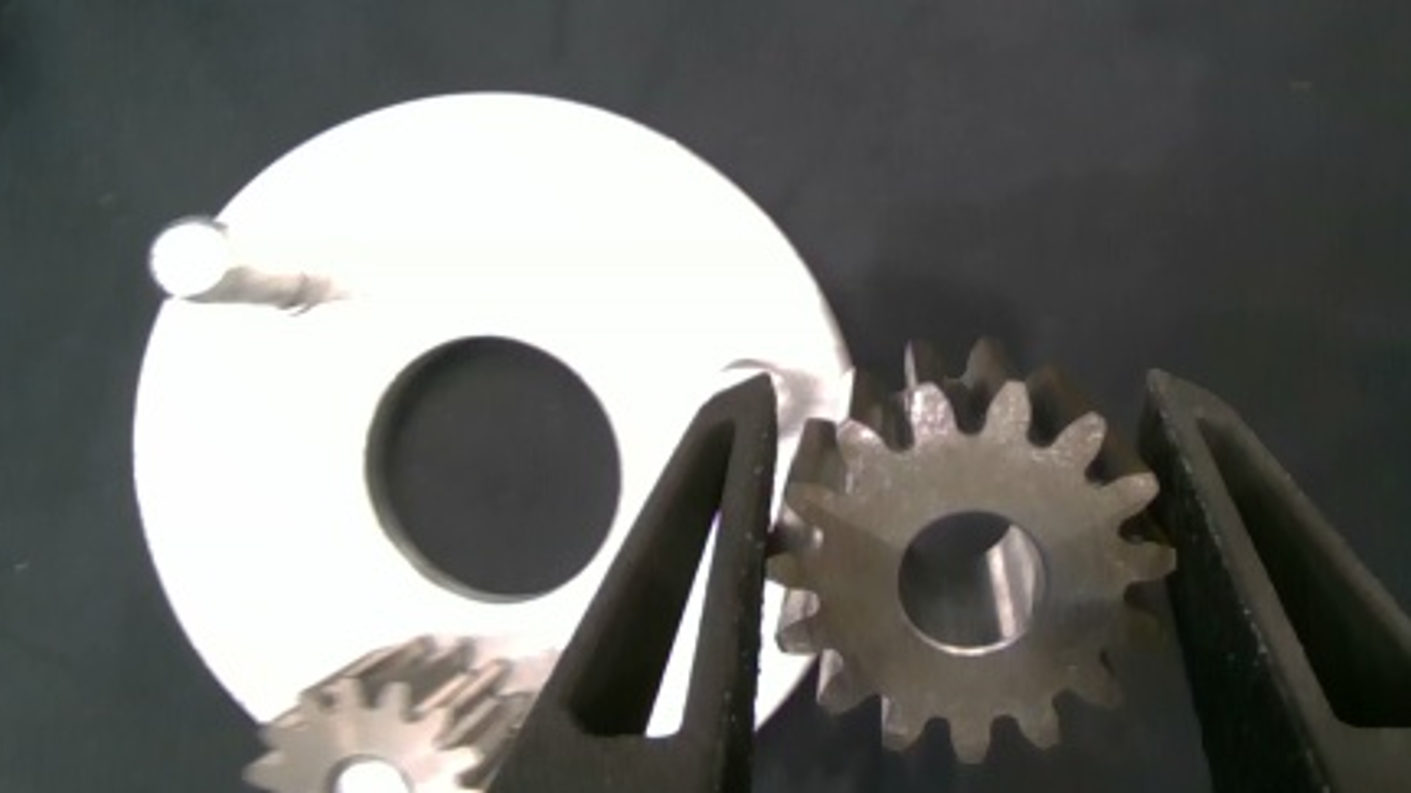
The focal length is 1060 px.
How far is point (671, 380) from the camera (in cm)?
19.7
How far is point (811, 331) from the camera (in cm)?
19.5
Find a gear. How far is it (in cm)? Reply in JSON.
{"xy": [932, 592], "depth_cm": 11.4}
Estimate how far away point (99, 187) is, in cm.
20.5
